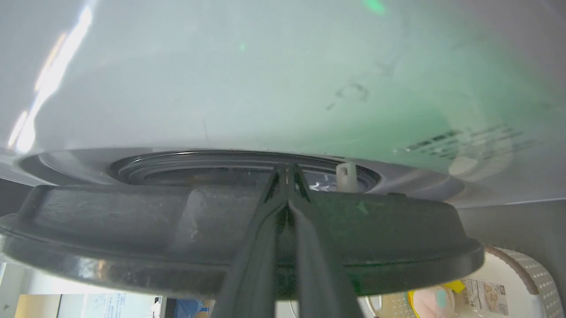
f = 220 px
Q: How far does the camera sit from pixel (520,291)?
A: 34.2cm
